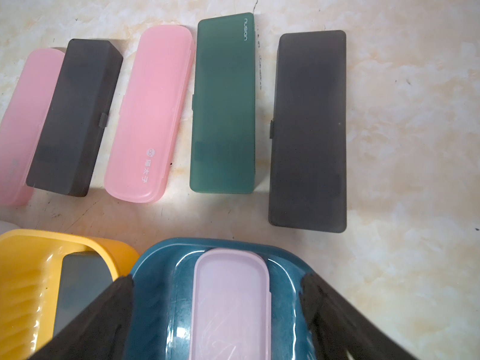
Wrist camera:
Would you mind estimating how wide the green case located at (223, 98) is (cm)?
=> 7.2
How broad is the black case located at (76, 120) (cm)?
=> 8.3
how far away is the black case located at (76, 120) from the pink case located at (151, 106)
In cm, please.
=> 10.6
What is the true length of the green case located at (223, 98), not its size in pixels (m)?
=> 0.204
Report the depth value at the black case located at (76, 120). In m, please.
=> 0.268
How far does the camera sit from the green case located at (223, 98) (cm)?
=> 23.4
